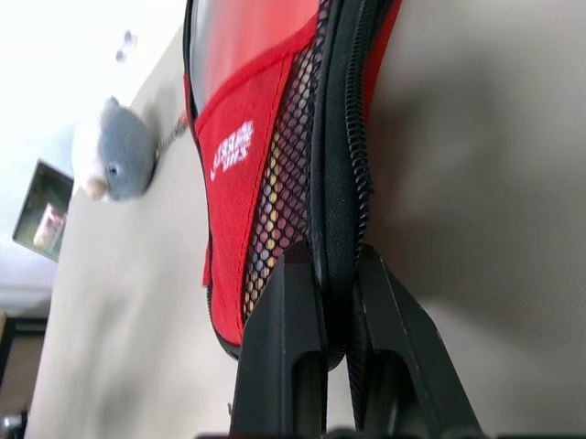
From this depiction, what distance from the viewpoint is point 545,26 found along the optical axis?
0.106 metres

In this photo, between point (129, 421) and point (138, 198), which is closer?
point (129, 421)

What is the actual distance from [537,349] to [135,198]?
1.297ft

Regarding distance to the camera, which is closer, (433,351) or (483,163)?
(433,351)

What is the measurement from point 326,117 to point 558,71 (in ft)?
0.235

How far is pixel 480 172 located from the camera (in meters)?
0.103

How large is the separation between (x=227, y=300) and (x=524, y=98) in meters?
0.114

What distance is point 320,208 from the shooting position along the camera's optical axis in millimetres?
76

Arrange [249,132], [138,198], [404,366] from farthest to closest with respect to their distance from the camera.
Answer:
[138,198]
[249,132]
[404,366]

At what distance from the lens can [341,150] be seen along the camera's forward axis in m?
0.079

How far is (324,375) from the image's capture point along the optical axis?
0.064 m

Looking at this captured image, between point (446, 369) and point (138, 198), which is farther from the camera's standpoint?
point (138, 198)

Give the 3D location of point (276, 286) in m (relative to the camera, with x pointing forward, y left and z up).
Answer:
(0.071, 0.002, -0.013)

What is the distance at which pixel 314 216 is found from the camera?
3.02 inches

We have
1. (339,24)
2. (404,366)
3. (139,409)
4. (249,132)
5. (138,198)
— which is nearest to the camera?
(404,366)

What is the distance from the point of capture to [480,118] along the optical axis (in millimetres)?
108

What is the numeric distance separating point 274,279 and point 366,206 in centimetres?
2.5

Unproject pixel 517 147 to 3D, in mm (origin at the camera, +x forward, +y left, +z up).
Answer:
(100, -64, 20)

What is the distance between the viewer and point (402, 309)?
0.068 m

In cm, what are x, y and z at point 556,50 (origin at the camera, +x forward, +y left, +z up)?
(10.2, -7.7, 4.9)

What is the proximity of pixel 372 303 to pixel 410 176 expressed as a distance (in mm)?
64

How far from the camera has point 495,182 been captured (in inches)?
3.94
